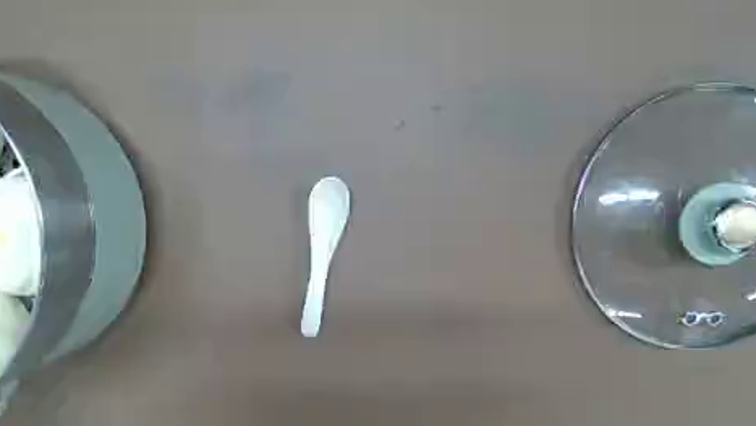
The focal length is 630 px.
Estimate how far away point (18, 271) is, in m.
0.398
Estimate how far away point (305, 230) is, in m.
0.570
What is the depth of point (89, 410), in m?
0.603
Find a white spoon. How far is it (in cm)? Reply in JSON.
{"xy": [329, 200], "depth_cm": 56.0}
